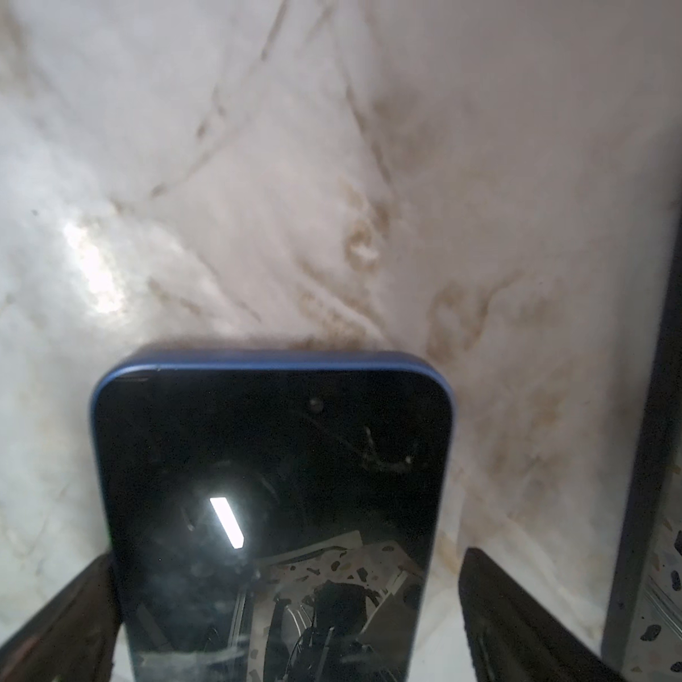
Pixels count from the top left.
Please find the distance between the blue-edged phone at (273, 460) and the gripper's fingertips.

Around 3.7 cm, I'd say.

